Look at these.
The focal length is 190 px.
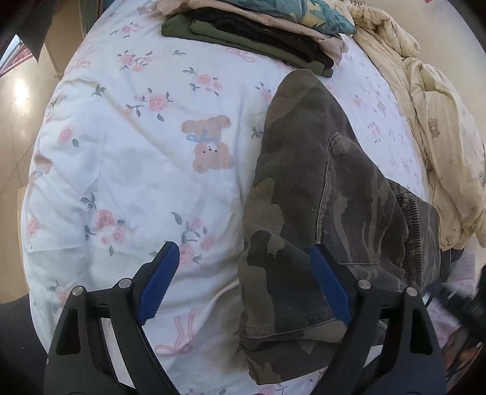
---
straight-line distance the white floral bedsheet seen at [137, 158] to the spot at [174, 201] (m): 0.05
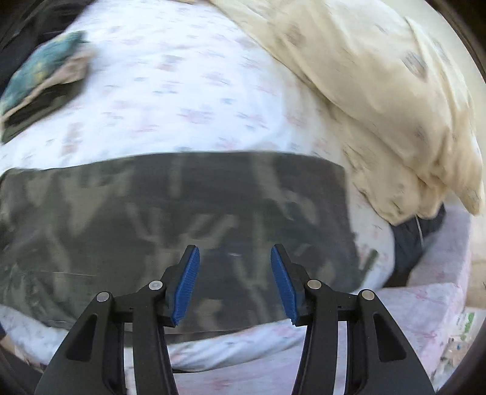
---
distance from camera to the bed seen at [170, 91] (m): 0.30
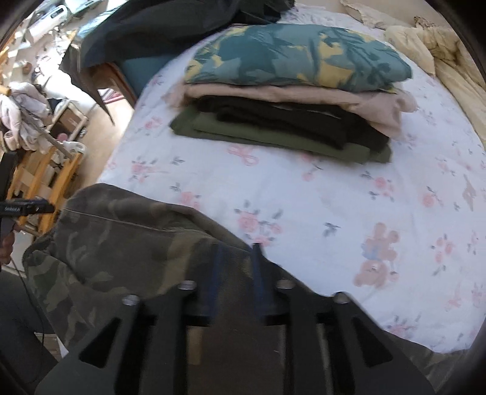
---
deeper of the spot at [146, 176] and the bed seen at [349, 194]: spot at [146, 176]
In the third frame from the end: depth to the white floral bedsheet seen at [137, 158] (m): 0.15
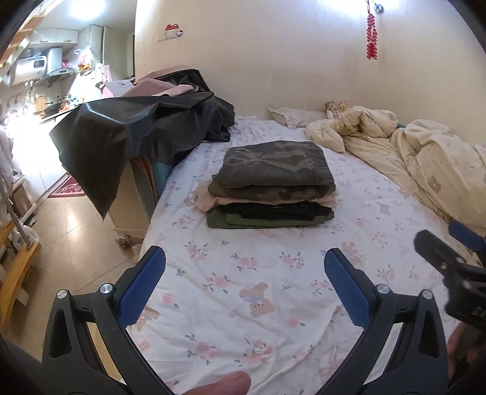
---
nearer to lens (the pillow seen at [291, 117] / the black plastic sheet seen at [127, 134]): black plastic sheet
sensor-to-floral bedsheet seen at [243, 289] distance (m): 0.30
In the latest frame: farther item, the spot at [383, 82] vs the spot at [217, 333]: spot at [383, 82]
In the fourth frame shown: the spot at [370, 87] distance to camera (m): 1.23
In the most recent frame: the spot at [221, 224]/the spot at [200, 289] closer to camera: spot at [200, 289]
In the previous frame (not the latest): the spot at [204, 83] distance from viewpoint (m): 0.25
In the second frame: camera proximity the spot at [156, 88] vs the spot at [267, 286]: spot at [267, 286]
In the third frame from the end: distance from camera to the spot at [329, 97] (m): 0.30
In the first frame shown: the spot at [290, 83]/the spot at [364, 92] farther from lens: spot at [364, 92]
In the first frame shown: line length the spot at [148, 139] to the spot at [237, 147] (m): 0.09
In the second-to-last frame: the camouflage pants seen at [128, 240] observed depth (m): 0.22
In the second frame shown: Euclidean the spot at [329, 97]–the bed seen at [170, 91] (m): 0.32
